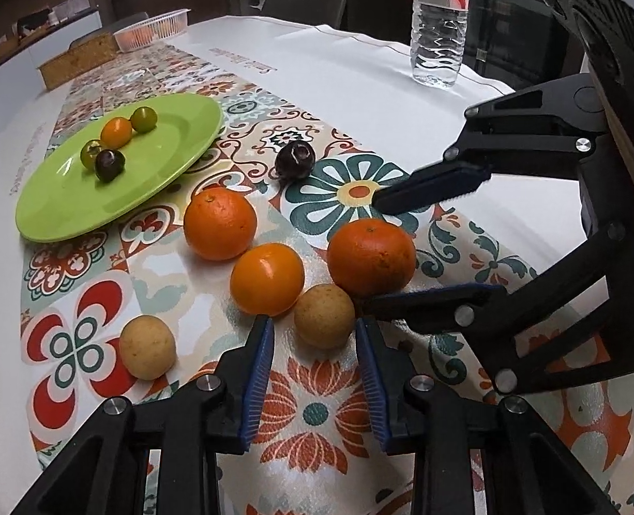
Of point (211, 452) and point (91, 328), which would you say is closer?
point (211, 452)

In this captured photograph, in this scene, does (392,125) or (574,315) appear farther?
(392,125)

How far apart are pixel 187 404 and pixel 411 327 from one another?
0.085 meters

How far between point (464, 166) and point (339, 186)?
0.319 ft

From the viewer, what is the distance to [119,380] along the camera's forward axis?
0.413 ft

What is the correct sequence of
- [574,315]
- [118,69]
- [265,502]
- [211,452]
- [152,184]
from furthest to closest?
[118,69], [152,184], [574,315], [265,502], [211,452]

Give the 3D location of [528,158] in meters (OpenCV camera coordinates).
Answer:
(0.084, -0.038, 0.102)

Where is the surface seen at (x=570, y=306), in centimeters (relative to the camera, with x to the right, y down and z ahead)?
(14.4, 3.0, 13.8)

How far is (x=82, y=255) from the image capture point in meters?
0.177

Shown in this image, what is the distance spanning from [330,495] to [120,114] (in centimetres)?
38.9

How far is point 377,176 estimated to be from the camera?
0.211 meters

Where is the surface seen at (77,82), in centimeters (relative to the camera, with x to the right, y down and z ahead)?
(-63.3, -45.1, 56.4)

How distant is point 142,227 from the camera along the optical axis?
0.191 m

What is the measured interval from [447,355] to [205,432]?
4.25 inches

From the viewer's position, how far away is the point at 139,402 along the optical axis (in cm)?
12.0

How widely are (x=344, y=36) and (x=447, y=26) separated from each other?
32.0cm

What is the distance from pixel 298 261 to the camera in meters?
0.147

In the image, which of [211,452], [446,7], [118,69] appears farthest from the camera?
[118,69]

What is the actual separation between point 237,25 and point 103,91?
1.553 feet

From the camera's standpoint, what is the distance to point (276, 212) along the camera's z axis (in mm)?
193

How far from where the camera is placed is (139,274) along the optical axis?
0.166 meters

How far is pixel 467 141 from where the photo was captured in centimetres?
12.4

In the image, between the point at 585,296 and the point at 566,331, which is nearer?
the point at 566,331
